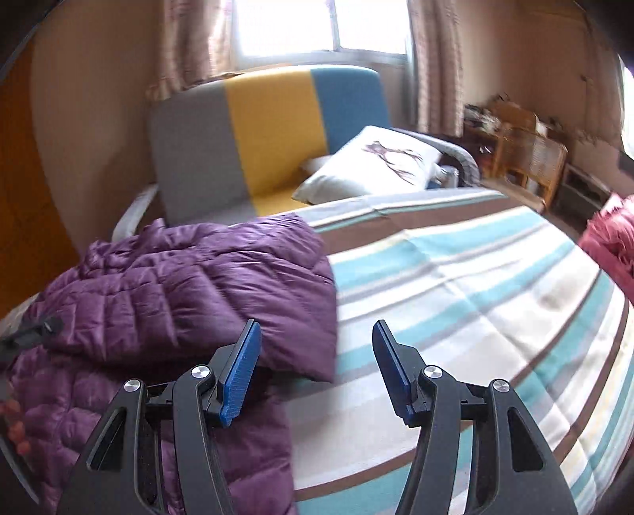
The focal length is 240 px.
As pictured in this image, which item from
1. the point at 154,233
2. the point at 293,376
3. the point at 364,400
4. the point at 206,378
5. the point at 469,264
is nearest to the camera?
the point at 206,378

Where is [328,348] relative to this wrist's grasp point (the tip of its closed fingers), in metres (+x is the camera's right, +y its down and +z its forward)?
(0.007, 0.019, 0.022)

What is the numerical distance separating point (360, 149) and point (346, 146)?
69 mm

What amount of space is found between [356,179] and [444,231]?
1.191ft

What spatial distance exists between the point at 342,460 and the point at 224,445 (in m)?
0.07

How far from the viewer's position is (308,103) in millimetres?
858

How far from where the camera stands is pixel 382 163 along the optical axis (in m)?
0.64

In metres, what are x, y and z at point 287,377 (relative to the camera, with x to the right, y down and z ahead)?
(-0.021, 0.086, 0.167)

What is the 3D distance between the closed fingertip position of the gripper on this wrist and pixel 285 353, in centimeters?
2.4

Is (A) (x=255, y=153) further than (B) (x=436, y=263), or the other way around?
(A) (x=255, y=153)

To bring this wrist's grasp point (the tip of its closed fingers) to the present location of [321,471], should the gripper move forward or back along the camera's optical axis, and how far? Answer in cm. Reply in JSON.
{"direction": "back", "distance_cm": 2.2}

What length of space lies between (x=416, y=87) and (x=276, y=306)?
4.801 feet

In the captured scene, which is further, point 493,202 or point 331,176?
point 331,176

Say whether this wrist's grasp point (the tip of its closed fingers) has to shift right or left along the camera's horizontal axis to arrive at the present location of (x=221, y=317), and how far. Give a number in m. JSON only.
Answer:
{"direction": "left", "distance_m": 0.057}

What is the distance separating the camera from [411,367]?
7.8cm

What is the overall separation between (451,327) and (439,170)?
0.75 metres

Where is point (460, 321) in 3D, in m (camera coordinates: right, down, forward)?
(0.129, 0.053, 0.187)

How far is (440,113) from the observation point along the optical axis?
1.10m

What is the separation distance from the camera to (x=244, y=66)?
894mm

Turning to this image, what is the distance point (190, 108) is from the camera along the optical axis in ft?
2.36

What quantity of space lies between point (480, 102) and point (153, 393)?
84.79 inches

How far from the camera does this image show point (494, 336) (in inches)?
6.47

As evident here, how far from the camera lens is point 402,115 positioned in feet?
3.98

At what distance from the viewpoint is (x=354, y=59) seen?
1.00m

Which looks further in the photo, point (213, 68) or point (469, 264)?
point (213, 68)

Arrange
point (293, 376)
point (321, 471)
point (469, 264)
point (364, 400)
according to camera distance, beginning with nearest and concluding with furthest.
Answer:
point (321, 471) < point (364, 400) < point (293, 376) < point (469, 264)

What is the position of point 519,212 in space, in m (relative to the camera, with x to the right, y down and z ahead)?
(0.380, -0.093, 0.332)
